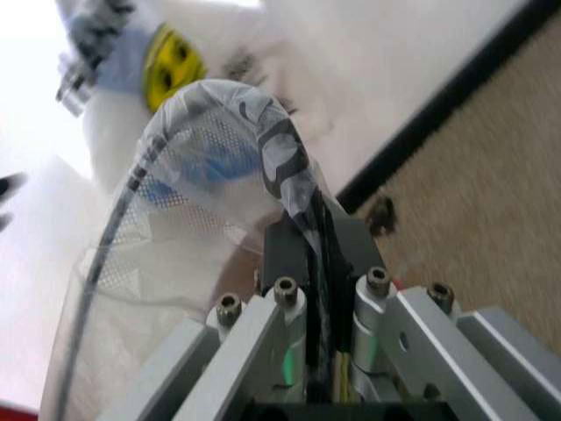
<question>Which one is deeper in the image, the garbage bag @ (262, 132) or pixel (38, 218)?</question>
<answer>pixel (38, 218)</answer>
<question>Is pixel (336, 105) less than 100 centimetres from the camera?</question>
<answer>yes</answer>
<question>Determine the distance from the garbage bag @ (262, 132) to pixel (91, 39). Give it in cm.</question>
<answer>31.7 centimetres</answer>
<question>From the camera, how far is pixel (437, 155), in cm?</question>
<answer>46.6 centimetres</answer>
<question>Need depth of pixel (58, 118) from the camera. Give it in cm.</question>
<answer>35.3 centimetres</answer>
<question>How much distance separates the camera from pixel (27, 39), in cm?</question>
<answer>32.0 centimetres</answer>
<question>If I'm looking through this camera, how far away is pixel (91, 39), in cm?</question>
<answer>32.7 centimetres</answer>
<question>quick q: pixel (223, 61) under 80 centimetres from the cam?</question>
<answer>yes</answer>
